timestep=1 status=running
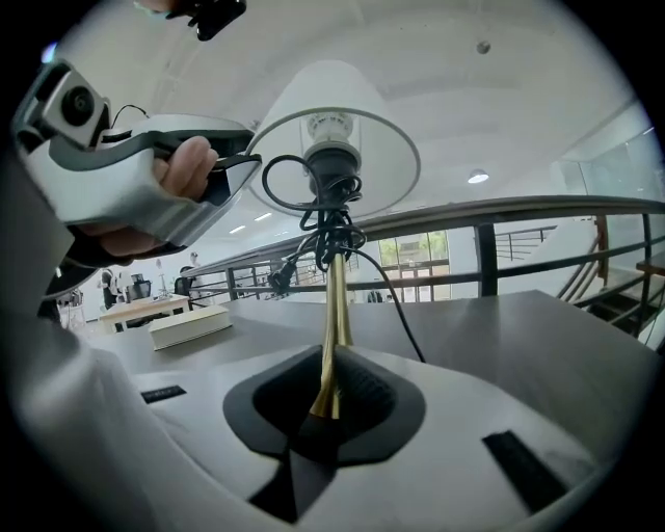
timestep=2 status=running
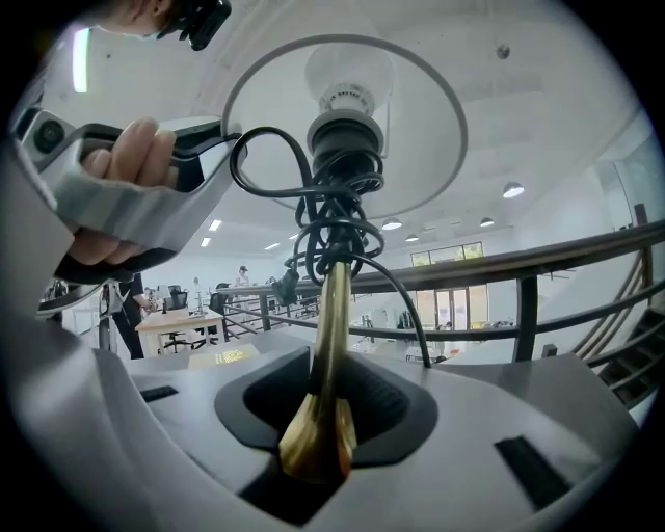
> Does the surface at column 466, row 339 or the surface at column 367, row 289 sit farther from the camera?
the surface at column 367, row 289
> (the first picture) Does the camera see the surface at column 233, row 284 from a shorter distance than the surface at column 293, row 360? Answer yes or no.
no
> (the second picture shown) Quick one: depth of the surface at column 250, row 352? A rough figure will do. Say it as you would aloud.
seventeen inches
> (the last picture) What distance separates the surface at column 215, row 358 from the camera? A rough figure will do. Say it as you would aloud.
fifteen inches
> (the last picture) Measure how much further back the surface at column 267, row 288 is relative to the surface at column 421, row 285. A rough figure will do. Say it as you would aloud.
twenty-three inches
